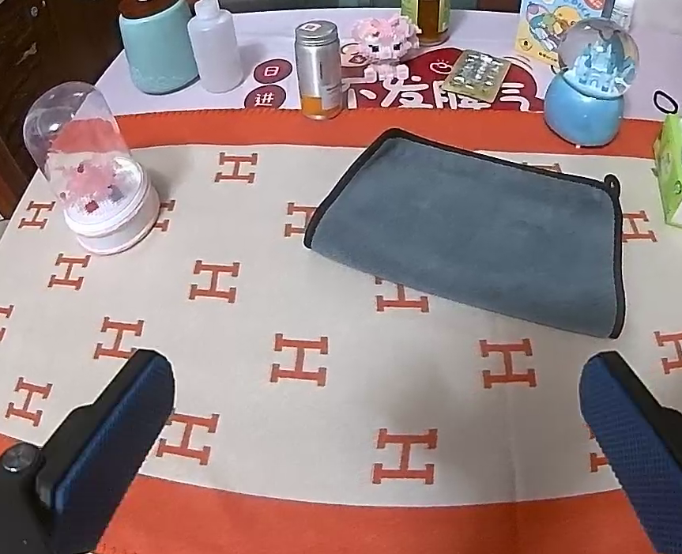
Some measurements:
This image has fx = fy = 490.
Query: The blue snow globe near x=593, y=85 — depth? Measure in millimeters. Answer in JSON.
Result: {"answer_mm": 471}
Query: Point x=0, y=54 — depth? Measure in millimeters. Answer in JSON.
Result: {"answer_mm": 1121}
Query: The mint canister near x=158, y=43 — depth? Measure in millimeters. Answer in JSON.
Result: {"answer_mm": 559}
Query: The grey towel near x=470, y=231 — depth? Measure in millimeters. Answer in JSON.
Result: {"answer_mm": 455}
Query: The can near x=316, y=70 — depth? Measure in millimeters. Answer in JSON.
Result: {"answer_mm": 516}
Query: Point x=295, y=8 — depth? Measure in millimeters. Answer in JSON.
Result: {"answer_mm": 807}
